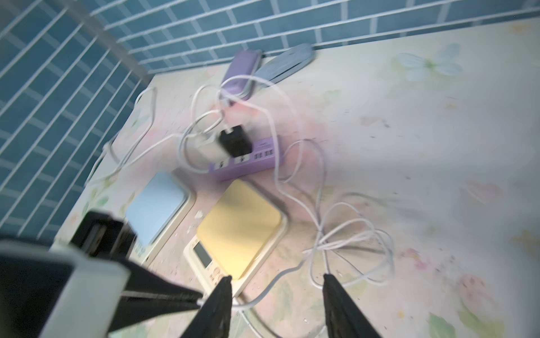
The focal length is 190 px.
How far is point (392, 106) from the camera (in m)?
0.370
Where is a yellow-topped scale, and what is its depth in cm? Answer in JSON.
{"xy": [240, 225], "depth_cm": 33.3}
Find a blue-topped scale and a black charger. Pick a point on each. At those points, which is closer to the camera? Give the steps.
Blue-topped scale: at (158, 210), depth ≈ 41.4 cm
Black charger: at (235, 140), depth ≈ 36.9 cm
Comparison: 36.9 < 41.4
Answer: black charger
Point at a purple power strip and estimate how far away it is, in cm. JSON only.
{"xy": [248, 163], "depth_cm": 39.1}
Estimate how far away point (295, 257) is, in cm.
31.5
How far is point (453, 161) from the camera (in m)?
0.297
